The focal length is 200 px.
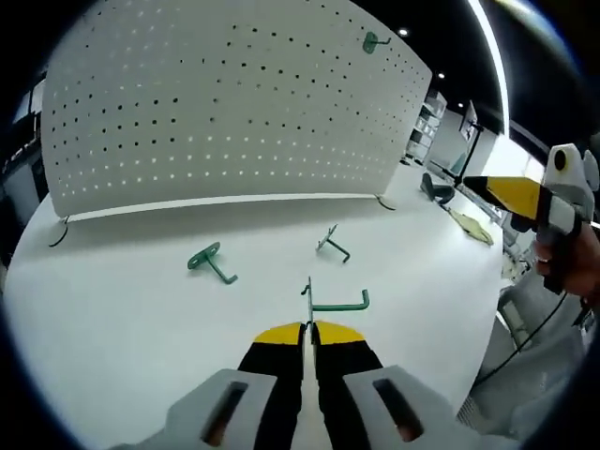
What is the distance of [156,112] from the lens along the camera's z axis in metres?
0.156

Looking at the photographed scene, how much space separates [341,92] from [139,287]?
37.2 cm

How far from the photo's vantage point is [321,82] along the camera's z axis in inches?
9.08

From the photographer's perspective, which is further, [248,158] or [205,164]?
[248,158]

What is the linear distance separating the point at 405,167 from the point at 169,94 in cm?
128.6

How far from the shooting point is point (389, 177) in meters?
0.462

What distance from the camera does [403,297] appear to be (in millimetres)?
232

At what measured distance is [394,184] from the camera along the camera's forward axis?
65.8cm

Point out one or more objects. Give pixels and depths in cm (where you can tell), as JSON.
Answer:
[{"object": "white pegboard", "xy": [225, 103], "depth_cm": 19.8}, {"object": "green hook", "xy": [332, 307]}]

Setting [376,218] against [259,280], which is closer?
[259,280]

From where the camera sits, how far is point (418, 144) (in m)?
3.663

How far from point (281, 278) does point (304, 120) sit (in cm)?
22.5

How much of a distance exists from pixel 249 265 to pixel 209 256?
4.6cm

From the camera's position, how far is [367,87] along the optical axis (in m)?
0.265

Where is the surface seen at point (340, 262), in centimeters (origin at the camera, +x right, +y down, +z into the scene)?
(4.8, 4.3, 25.7)

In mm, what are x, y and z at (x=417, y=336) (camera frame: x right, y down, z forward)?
(135, 127, 184)

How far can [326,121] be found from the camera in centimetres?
28.3

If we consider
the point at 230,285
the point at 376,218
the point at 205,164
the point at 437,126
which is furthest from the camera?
the point at 437,126
